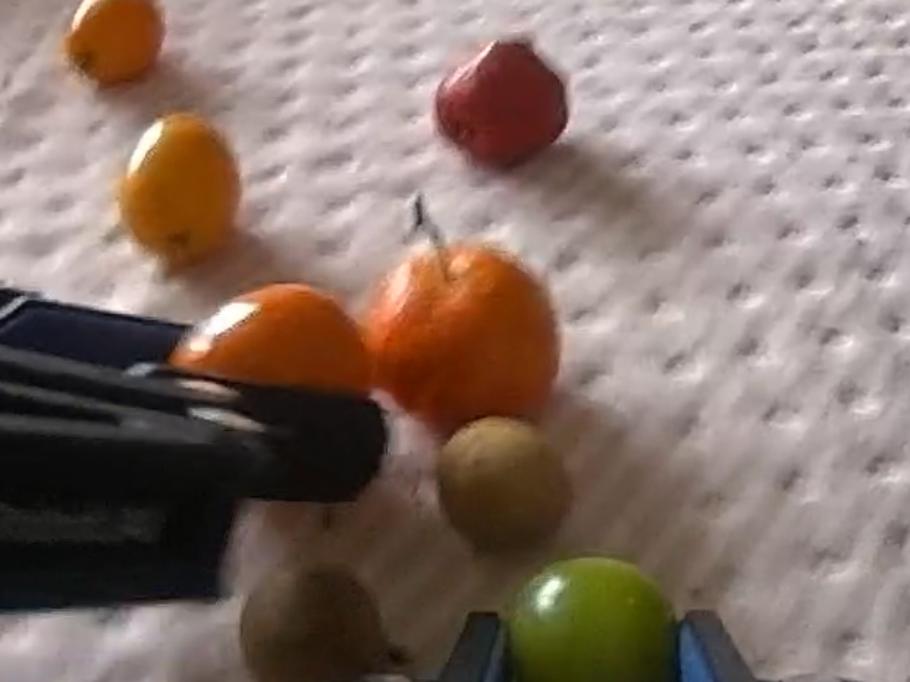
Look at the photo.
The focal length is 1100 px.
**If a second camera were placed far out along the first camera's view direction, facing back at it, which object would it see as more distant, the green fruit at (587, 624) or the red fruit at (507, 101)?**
the green fruit

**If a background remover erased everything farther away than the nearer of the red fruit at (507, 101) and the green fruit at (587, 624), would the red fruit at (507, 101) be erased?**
yes

